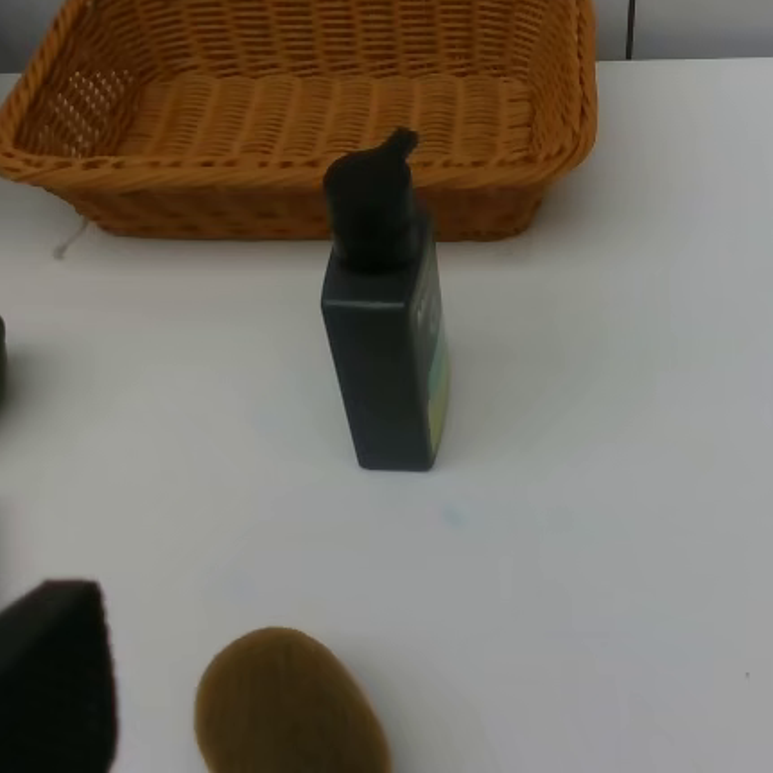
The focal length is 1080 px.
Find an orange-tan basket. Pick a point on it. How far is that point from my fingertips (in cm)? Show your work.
Where the fingertips would meet: pixel (521, 627), depth ≈ 12.0 cm
Orange-tan basket: pixel (298, 99), depth ≈ 66.6 cm
Ahead = object depth - fingertip depth = 66.6 - 12.0 = 54.6 cm
Right of the fingertips ≈ -11.6 cm
Down from the fingertips ≈ -18.5 cm
Total distance = √(ahead² + right² + down²) = √(54.6² + (-11.6)² + (-18.5)²) = 58.8 cm
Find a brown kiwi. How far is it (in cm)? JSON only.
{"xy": [291, 702], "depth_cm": 35.7}
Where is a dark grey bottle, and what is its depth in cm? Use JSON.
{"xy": [386, 329], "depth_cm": 38.7}
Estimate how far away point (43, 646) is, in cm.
10.3
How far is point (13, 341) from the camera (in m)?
0.533
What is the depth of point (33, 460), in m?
0.481
